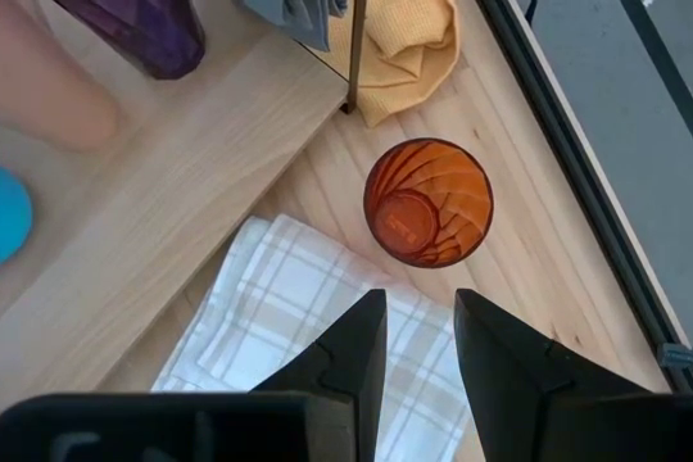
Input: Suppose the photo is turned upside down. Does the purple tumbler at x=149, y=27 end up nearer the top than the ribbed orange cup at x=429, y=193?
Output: no
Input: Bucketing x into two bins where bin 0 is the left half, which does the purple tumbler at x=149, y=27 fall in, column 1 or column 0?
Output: column 0
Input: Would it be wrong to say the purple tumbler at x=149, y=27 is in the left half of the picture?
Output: no
